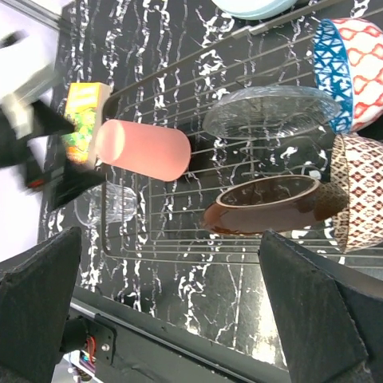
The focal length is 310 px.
**Distance between end-effector fingertips and the blue patterned bowl at pixel column 355, row 72? No need to be exact.**
Approximately 23 cm.

